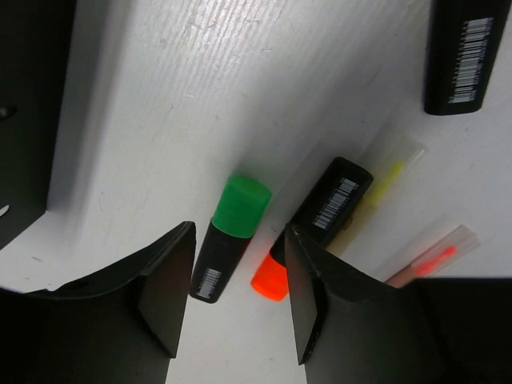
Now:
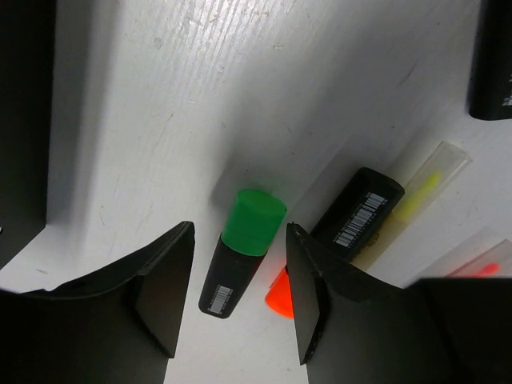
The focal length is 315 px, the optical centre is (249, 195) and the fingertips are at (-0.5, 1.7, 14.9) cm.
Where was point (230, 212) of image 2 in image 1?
[220, 197]
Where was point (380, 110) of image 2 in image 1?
[351, 106]
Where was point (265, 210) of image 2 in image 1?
[252, 195]
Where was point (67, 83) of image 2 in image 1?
[79, 76]
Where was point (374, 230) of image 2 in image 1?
[349, 214]
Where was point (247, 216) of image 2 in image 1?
[236, 200]
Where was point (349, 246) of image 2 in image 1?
[326, 228]
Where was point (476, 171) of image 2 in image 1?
[432, 161]
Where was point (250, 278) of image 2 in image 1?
[237, 260]
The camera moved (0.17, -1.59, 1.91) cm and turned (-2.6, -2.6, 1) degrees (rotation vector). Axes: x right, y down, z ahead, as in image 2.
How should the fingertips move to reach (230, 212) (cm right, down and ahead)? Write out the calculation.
Same point in image 1: (220, 197)
Lens distortion: small
Corrected for the turn = (220, 197) rotated by (2.6, 2.6, -1) degrees = (234, 183)
Parallax in y = 183 − 212 = -29 px
Pixels from centre = 183 − 195 = -12 px
Depth = (focal length × move down − pixels from centre × move ahead) ÷ parallax = (315 × (-1.59) − (-12) × 1.91) ÷ (-29) = (-500.85 − (-22.92)) ÷ (-29) = -477.93 ÷ (-29) = 16.5 cm
Right of the camera = (x − centre x) × depth ÷ focal length = (230 − 249) × 16.5 ÷ 315 = -1.0 cm
Down from the camera = (y − centre y) × depth ÷ focal length = (212 − 195) × 16.5 ÷ 315 = 0.9 cm
Offset = (right, down, depth) − fingertips = (-1.0, 0.9, 16.5) − (-0.5, 1.7, 14.9) = (-0.5, -0.8, 1.6) cm
Would closing now pinch that exact spot? no
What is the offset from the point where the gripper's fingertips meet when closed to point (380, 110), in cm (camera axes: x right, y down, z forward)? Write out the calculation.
Same point in image 1: (351, 106)
Lens distortion: small
Corrected for the turn = (351, 106) rotated by (2.6, 2.6, -1) degrees = (367, 87)
Parallax in y = 87 − 110 = -23 px
Pixels from centre = 87 − 195 = -108 px
Depth = (focal length × move down − pixels from centre × move ahead) ÷ parallax = (315 × (-1.59) − (-108) × 1.91) ÷ (-23) = (-500.85 − (-206.28)) ÷ (-23) = -294.57 ÷ (-23) = 12.8 cm
Right of the camera = (x − centre x) × depth ÷ focal length = (380 − 249) × 12.8 ÷ 315 = 5.3 cm
Down from the camera = (y − centre y) × depth ÷ focal length = (110 − 195) × 12.8 ÷ 315 = -3.5 cm
Offset = (right, down, depth) − fingertips = (5.3, -3.5, 12.8) − (-0.5, 1.7, 14.9) = (5.8, -5.2, -2.1) cm
Would closing now pinch that exact spot? no
